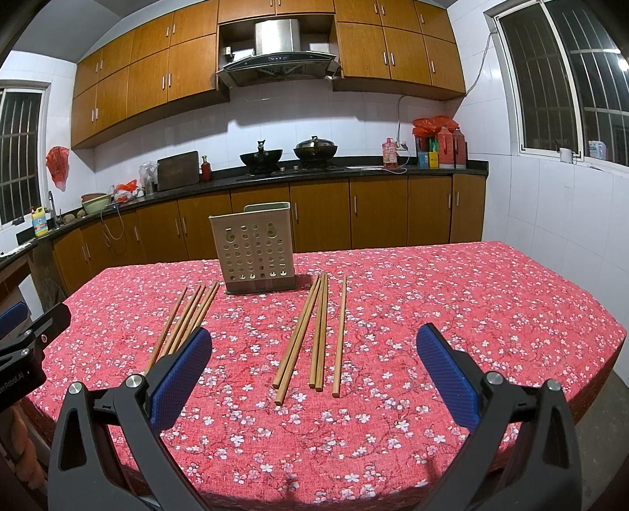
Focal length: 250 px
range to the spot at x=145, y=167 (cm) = 170.0
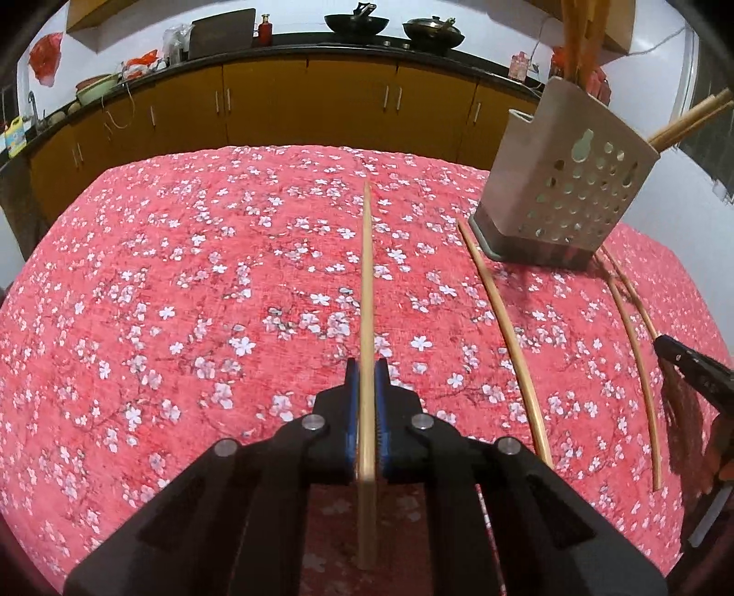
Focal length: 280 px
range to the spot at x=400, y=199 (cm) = 23.6
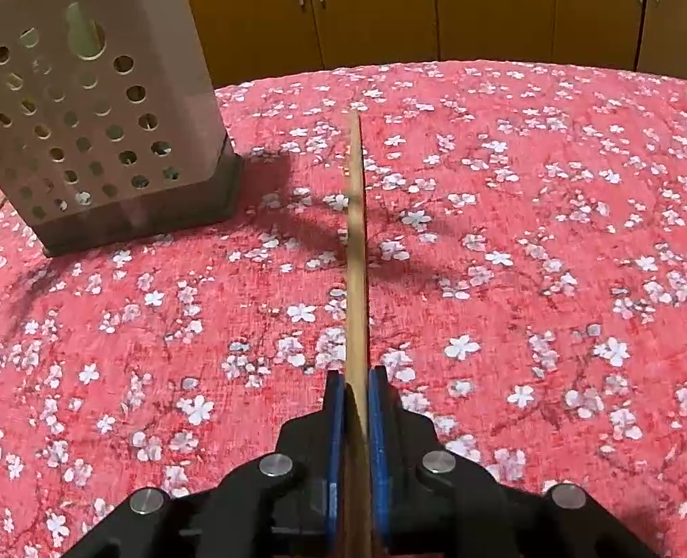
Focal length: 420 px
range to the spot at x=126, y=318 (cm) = 16.7
